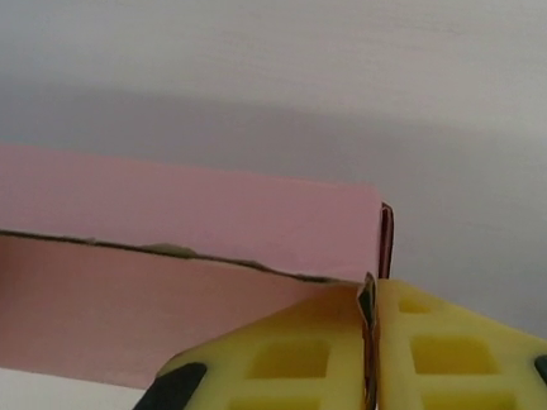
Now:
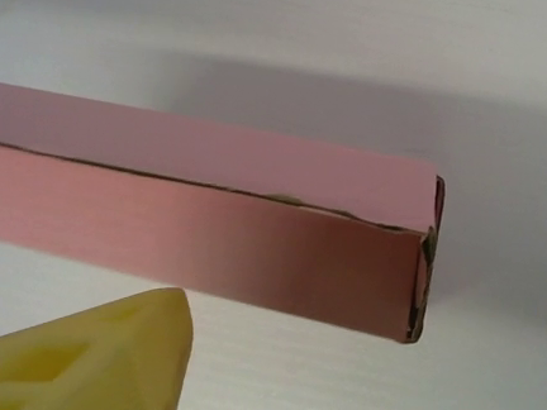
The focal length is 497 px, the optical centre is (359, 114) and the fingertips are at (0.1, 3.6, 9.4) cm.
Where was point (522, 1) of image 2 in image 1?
[467, 21]
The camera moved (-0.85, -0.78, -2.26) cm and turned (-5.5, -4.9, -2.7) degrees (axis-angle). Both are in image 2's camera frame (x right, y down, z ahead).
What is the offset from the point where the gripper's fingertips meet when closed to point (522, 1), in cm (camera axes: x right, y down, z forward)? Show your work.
In image 1: (467, 21)
Lens distortion: small
Without the rotation = (467, 21) rotated by (5.5, 4.9, 2.7) degrees = (521, -26)
Disparity in y = -26 − 1 = -27 px
Pixels from centre = -26 − 114 = -140 px
Depth = (focal length × move down − pixels from centre × move ahead) / disparity = (497 × (-0.78) − (-140) × (-2.26)) / (-27) = (-387.66 − 316.4) / (-27) = -704.06 / (-27) = 26.1 cm
Right of the camera = (x − centre x) × depth / focal length = (522 − 359) × 26.1 / 497 = 8.6 cm
Down from the camera = (y − centre y) × depth / focal length = (1 − 114) × 26.1 / 497 = -5.9 cm
Offset = (right, down, depth) − fingertips = (8.6, -5.9, 26.1) − (0.1, 3.6, 9.4) = (8.5, -9.5, 16.7) cm
Between the fingers? no
